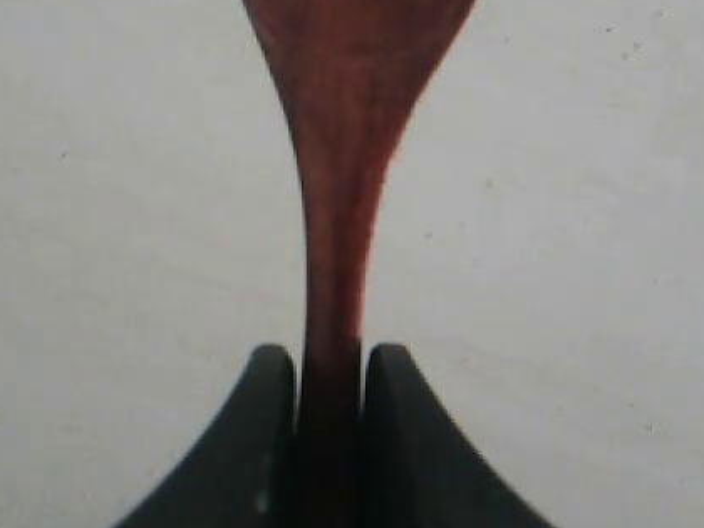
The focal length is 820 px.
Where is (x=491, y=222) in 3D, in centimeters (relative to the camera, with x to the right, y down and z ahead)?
(5.6, -1.7, 33.1)

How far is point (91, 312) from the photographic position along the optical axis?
1.011 ft

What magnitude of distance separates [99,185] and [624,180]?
207 millimetres

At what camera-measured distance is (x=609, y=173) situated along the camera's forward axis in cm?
33.6

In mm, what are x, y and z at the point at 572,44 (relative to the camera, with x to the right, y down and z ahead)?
(87, -86, 321)

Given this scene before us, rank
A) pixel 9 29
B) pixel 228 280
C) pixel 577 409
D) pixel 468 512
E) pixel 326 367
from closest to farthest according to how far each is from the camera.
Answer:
pixel 468 512
pixel 326 367
pixel 9 29
pixel 228 280
pixel 577 409

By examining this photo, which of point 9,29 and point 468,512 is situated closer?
point 468,512

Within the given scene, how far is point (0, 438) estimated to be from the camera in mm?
312

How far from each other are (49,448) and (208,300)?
0.080 m

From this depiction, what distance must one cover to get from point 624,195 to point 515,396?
9.4 cm

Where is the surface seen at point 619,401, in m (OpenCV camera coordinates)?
(0.113, 0.057, 0.360)

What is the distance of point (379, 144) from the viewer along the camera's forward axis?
0.104m

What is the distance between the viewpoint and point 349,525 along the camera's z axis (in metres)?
0.107

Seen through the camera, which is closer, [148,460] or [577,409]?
[148,460]

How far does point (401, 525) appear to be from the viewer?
3.55 inches

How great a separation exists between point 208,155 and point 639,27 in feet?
0.580

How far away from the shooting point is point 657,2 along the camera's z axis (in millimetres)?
323

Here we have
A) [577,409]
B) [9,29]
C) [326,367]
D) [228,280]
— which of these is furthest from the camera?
[577,409]

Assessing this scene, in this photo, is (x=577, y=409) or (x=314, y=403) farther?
(x=577, y=409)

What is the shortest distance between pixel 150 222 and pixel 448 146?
0.118 metres

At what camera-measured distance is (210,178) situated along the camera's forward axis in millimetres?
305

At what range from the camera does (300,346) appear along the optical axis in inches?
12.87

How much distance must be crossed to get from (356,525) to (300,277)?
0.216m
